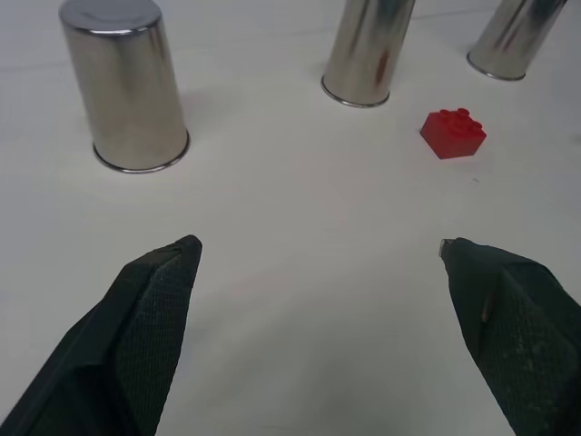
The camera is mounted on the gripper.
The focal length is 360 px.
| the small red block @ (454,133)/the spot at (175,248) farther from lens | The small red block @ (454,133) |
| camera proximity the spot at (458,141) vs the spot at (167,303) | The spot at (167,303) |
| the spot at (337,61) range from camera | 278 millimeters |
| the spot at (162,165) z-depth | 224 millimeters |
